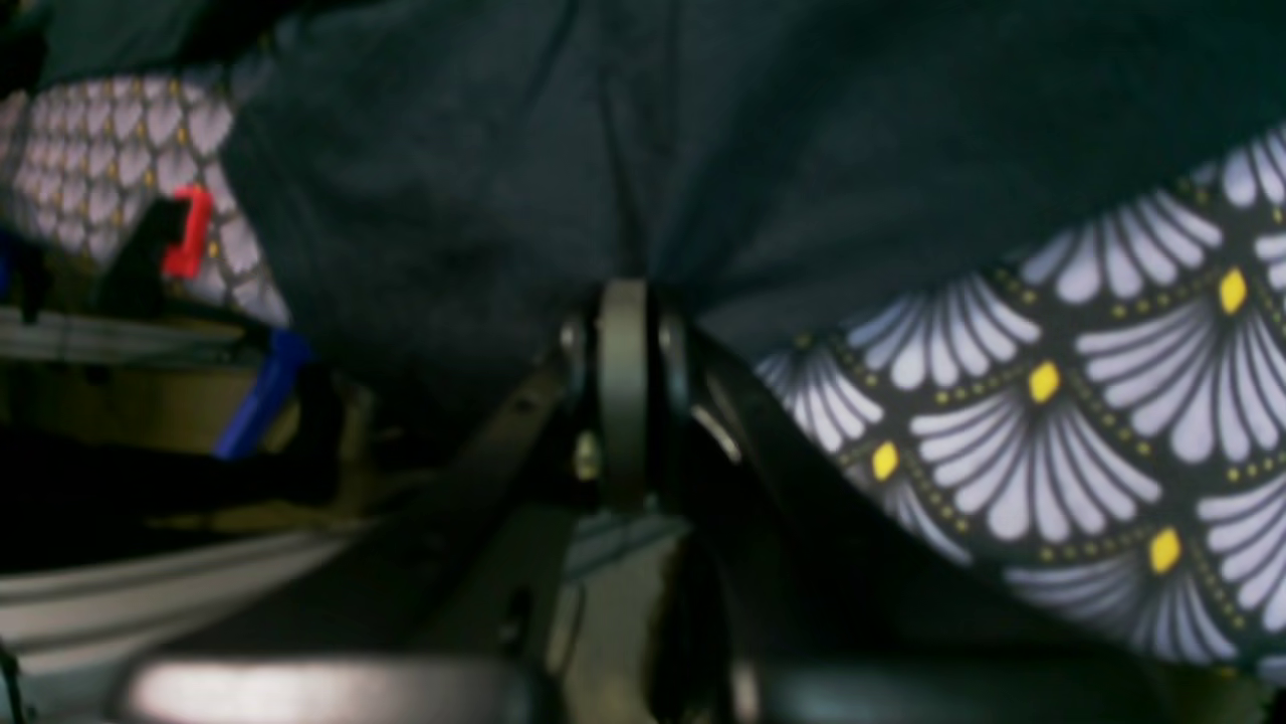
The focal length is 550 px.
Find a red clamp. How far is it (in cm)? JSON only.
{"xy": [181, 264], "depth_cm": 20.6}
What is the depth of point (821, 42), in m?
0.105
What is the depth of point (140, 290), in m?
0.202
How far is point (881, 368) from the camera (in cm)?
10.2
